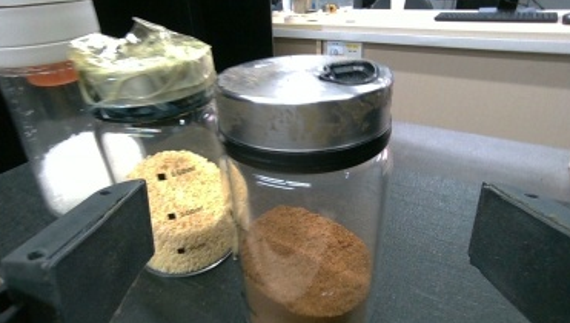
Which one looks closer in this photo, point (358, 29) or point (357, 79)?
point (357, 79)

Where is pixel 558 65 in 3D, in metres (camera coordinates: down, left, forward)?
(-0.334, -0.950, 1.180)

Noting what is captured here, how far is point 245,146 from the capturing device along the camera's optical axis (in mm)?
92

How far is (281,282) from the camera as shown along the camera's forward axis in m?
0.112

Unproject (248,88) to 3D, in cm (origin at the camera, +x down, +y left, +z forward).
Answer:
(-2.0, 1.0, 9.2)

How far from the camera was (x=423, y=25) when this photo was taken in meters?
1.420

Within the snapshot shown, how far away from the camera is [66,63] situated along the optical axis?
0.170 m

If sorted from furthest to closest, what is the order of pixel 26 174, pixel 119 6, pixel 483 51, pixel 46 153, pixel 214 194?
pixel 483 51 > pixel 119 6 > pixel 26 174 > pixel 46 153 > pixel 214 194

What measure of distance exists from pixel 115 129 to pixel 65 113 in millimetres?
70

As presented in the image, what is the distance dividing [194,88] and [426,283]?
13.9 cm

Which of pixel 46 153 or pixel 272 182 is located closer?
pixel 272 182

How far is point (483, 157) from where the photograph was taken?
6.148 feet

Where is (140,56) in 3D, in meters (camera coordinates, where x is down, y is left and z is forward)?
(-0.040, 0.055, 0.126)

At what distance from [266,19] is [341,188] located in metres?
1.392

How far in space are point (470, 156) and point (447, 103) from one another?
629 millimetres

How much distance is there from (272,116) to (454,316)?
0.410 feet

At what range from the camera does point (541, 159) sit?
71.95 inches

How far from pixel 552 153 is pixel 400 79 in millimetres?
1088

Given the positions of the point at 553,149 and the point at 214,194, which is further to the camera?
the point at 553,149

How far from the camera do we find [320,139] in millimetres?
86

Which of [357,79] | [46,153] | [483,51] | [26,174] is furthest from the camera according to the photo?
[483,51]

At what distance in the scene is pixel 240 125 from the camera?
0.297 feet

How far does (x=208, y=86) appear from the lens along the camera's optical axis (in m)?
0.143
